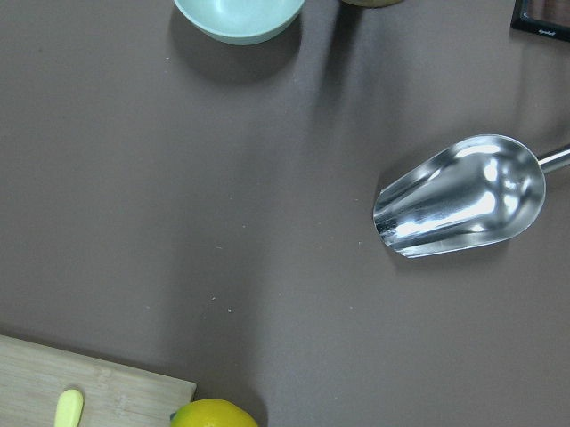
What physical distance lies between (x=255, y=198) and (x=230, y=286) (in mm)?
90

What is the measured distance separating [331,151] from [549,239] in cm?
22.8

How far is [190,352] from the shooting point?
0.397 m

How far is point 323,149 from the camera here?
1.342 ft

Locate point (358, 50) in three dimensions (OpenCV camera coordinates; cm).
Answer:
(7.3, -16.4, 41.6)

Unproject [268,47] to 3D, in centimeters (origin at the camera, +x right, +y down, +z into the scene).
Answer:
(-1.8, -16.7, 41.7)

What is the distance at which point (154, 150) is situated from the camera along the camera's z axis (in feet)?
1.348

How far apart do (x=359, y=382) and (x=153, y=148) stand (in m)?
0.305

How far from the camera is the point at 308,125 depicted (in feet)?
1.348

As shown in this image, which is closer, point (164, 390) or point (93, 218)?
point (164, 390)

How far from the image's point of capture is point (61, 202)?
40.9 centimetres

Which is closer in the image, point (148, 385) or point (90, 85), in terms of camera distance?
point (148, 385)

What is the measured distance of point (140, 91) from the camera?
0.415 m

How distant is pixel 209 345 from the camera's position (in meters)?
0.397

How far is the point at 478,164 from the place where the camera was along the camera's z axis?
0.372 metres

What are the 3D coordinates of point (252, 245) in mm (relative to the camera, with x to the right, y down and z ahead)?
(-33, 32, 404)

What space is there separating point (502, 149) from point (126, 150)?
35.6cm

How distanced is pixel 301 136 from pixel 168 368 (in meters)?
0.261

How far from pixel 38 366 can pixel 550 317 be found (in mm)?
490

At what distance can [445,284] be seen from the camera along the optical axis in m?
0.398

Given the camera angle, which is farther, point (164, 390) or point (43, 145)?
point (43, 145)
